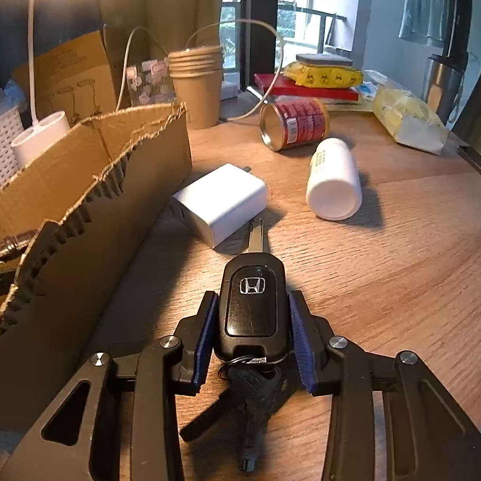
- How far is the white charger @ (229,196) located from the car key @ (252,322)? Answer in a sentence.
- The distance is about 9.1 cm.
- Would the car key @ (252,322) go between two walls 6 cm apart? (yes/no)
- Yes
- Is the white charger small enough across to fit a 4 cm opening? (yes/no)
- No
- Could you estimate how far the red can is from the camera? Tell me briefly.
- Around 22.3 cm.
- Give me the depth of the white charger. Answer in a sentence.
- The camera is 16.3 cm from the white charger.
